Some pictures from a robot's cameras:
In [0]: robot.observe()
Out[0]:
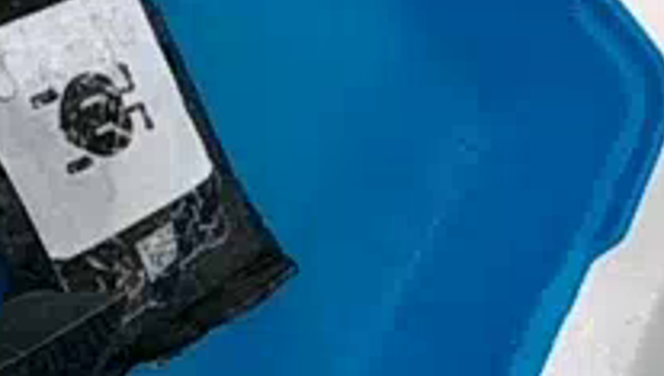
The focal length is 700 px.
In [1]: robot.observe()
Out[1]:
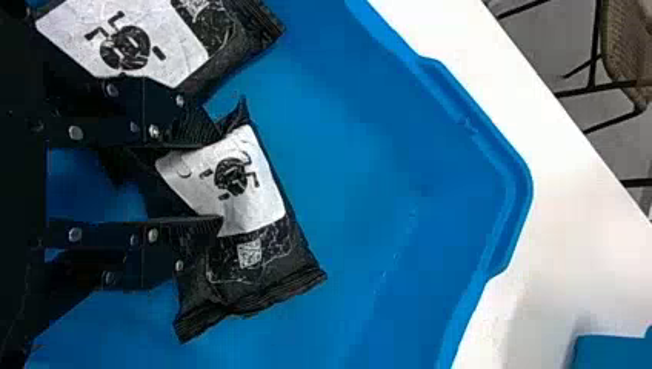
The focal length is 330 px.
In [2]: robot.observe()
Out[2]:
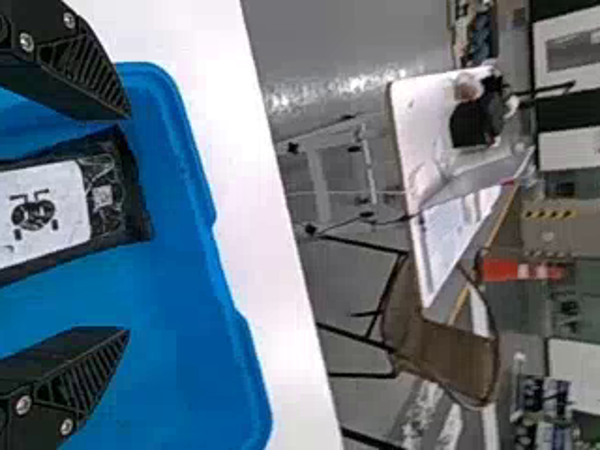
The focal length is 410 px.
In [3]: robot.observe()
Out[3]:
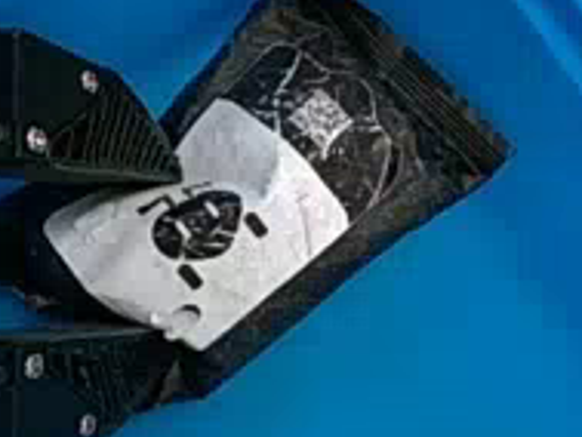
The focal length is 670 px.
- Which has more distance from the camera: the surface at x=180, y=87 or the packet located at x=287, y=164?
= surface at x=180, y=87
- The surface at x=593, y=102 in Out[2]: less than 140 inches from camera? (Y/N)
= N
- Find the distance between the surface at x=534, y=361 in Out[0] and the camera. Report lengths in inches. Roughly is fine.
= 10
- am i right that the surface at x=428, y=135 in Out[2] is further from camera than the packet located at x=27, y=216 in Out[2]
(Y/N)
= Y
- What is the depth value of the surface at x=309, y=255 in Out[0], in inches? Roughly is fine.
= 11
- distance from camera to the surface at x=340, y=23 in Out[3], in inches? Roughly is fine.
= 8
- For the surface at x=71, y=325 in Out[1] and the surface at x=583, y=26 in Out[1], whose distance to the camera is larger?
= surface at x=583, y=26 in Out[1]
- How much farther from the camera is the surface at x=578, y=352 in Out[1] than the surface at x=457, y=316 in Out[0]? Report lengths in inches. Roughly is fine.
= 3
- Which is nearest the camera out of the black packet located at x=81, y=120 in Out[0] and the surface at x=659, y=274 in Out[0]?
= black packet located at x=81, y=120 in Out[0]
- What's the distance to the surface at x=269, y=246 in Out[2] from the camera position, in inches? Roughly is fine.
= 19
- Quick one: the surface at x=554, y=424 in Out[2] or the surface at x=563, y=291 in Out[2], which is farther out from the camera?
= surface at x=563, y=291 in Out[2]
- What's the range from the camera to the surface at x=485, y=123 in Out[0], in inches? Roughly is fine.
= 12
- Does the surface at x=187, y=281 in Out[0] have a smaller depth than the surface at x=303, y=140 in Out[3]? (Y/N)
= N
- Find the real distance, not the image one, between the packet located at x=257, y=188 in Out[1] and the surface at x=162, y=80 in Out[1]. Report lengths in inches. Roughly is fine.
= 3
